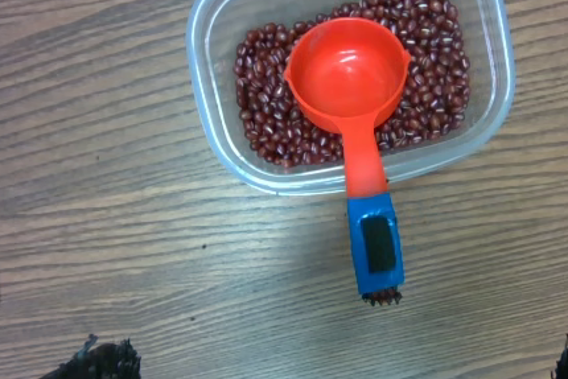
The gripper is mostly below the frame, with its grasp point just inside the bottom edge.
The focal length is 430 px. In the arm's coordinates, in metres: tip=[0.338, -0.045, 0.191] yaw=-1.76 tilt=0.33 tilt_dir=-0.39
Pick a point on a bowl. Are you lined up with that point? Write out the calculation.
Bowl: pixel (242, 1)
Where the gripper would land: (330, 231)
Gap right in the image ≈ -0.047 m
Gap up in the image ≈ 0.128 m
Image right, in the arm's axes = (cos(yaw), sin(yaw)) = (cos(-1.76), sin(-1.76)) = (-0.188, -0.982)
Image up, in the arm's axes = (-sin(yaw), cos(yaw)) = (0.982, -0.188)
Move = gap right × image right + gap up × image up = -0.047 × (-0.188, -0.982) + 0.128 × (0.982, -0.188) = (0.135, 0.022) m
Goal = tip + move = (0.338, -0.045) + (0.135, 0.022) = (0.473, -0.023) m
Length of the move = √(0.135² + 0.022²) = 0.137 m
Lined up (within 0.02 m)? 0.137 ≥ 0.02, so no
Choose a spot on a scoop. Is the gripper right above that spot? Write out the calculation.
Scoop: pixel (348, 62)
Where the gripper would land: (330, 231)
Gap right in the image ≈ 0.009 m
Gap up in the image ≈ 0.104 m
Image right, in the arm's axes = (cos(yaw), sin(yaw)) = (cos(-1.76), sin(-1.76)) = (-0.188, -0.982)
Image up, in the arm's axes = (-sin(yaw), cos(yaw)) = (0.982, -0.188)
Move = gap right × image right + gap up × image up = 0.009 × (-0.188, -0.982) + 0.104 × (0.982, -0.188) = (0.100, -0.028) m
Goal = tip + move = (0.338, -0.045) + (0.100, -0.028) = (0.438, -0.073) m
Length of the move = √(0.100² + (-0.028)²) = 0.104 m
Lined up (within 0.02 m)? 0.104 ≥ 0.02, so no
